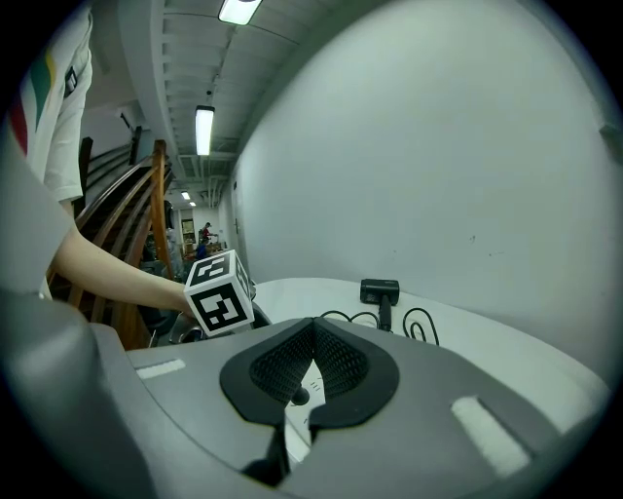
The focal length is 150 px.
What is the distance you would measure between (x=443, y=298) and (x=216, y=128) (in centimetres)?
334.3

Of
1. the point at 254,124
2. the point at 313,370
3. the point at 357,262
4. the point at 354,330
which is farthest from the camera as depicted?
the point at 254,124

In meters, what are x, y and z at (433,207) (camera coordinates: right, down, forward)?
(0.354, -0.110, 0.355)

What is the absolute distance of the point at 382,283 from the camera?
0.41 m

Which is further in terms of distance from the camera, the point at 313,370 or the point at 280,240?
the point at 280,240

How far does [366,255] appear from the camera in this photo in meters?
0.58

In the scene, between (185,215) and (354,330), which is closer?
(354,330)

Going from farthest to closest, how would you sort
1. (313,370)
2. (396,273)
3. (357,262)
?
(357,262) > (396,273) > (313,370)

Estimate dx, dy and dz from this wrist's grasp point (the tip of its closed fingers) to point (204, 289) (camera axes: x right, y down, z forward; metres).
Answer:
(-0.113, -0.003, 0.032)

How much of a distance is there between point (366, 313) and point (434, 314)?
0.20 metres

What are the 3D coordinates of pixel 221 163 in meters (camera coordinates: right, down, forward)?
(-2.394, -2.129, 3.214)

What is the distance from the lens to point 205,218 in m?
4.90

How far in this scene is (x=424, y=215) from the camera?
38.0 centimetres

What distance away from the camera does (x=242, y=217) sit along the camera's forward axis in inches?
99.29

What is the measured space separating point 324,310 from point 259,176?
158.4 centimetres

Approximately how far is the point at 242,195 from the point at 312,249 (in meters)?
2.06

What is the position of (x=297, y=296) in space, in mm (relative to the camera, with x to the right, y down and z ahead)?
(-54, 183, 499)

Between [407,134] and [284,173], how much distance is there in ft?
2.83

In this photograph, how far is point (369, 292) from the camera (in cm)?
41.0

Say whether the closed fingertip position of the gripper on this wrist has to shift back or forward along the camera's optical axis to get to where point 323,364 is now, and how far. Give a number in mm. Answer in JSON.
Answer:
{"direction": "back", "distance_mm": 20}

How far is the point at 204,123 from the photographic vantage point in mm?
1262

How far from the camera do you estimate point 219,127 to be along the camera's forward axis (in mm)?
1858

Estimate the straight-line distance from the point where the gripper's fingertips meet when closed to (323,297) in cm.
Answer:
40.2

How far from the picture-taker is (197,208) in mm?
4741

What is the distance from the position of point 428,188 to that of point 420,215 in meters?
0.09

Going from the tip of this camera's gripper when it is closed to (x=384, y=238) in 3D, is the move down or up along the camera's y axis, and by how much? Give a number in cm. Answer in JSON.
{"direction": "up", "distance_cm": 7.6}

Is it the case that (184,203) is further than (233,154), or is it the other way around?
(184,203)
